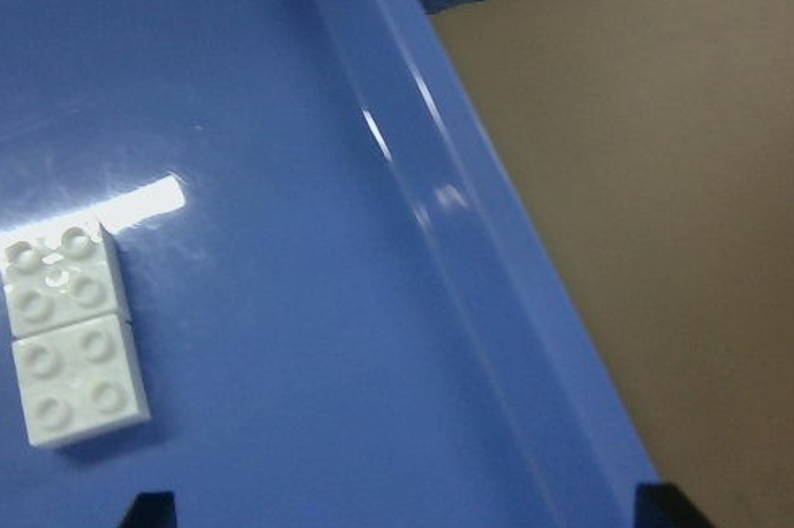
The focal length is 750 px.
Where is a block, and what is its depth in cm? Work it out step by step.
Location: (70, 337)
Edge pixels: (21, 398), (136, 365)
Span in the image = √((136 − 21)² + (398 − 365)²) = 120 px
True span ≈ 3.4 cm
Depth = focal length × true span / span in the image = 750 × 3.4 / 120 = 21.2 cm
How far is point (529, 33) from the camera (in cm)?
29.4
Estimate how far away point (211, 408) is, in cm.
24.2
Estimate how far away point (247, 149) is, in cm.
27.1
